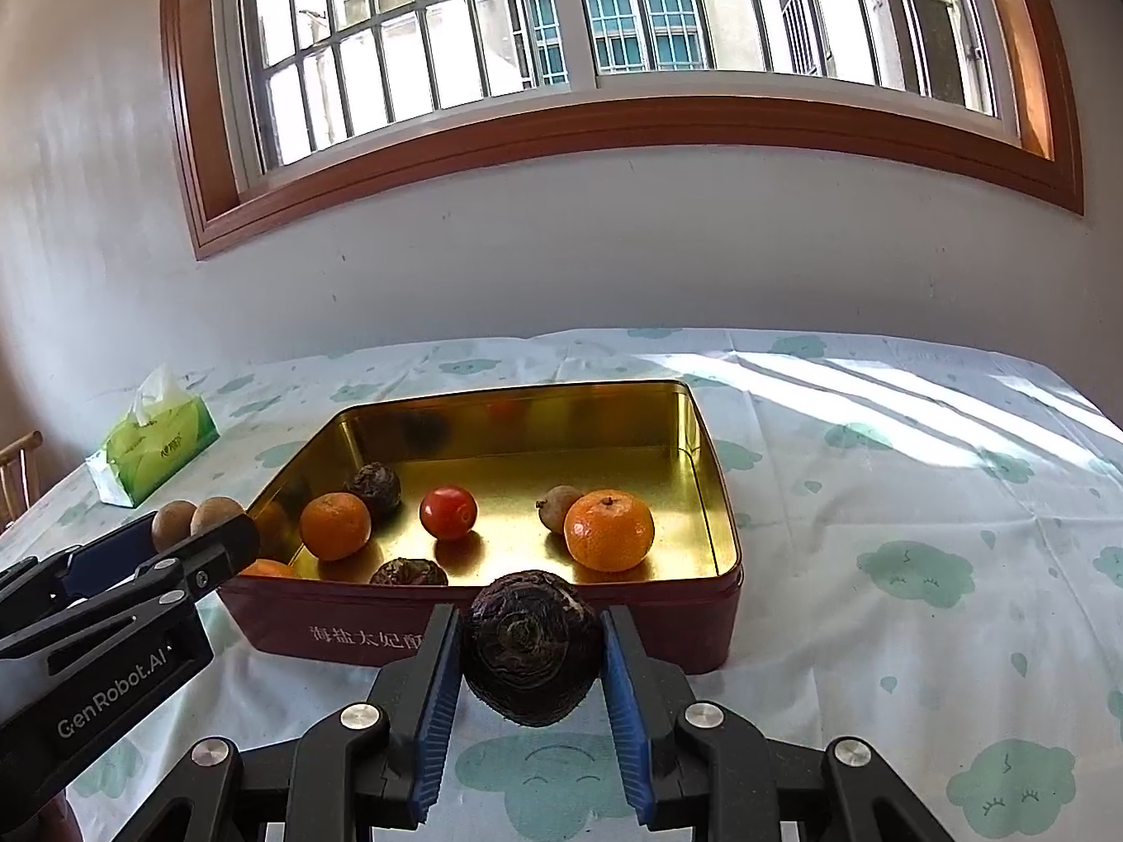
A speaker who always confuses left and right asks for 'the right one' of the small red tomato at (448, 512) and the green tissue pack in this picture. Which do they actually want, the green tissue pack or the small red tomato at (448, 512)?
the green tissue pack
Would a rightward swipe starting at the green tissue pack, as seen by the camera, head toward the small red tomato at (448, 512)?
yes
